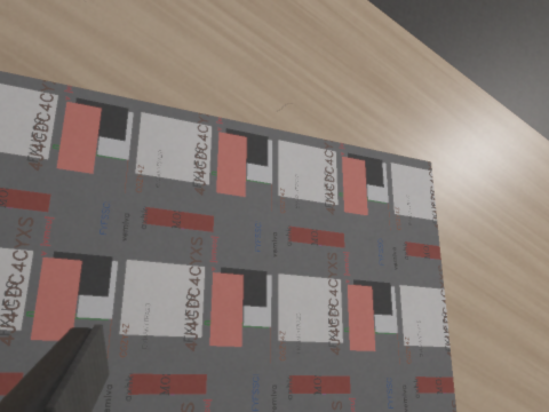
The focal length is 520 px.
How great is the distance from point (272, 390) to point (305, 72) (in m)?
0.139

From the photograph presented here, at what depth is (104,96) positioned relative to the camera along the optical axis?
0.183 metres

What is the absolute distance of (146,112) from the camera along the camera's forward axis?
0.188 meters

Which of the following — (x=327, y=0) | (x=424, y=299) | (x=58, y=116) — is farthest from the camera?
(x=327, y=0)

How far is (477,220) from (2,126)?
208 millimetres

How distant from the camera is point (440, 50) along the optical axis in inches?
11.15

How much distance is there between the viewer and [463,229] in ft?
0.818

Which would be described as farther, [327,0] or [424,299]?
[327,0]

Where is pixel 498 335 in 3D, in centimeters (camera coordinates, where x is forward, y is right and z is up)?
(23.8, 10.3, -6.0)

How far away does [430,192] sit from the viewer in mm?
233

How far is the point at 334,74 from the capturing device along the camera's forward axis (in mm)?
245

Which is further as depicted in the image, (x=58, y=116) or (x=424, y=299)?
(x=424, y=299)

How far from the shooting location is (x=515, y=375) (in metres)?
0.235

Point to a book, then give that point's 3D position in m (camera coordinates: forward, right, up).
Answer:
(188,261), at (0.178, -0.029, -0.019)

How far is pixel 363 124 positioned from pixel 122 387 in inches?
6.04

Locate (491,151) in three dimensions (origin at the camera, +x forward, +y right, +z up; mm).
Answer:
(274, 114, 29)

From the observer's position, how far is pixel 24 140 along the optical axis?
0.168 m

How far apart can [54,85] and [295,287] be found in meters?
0.110
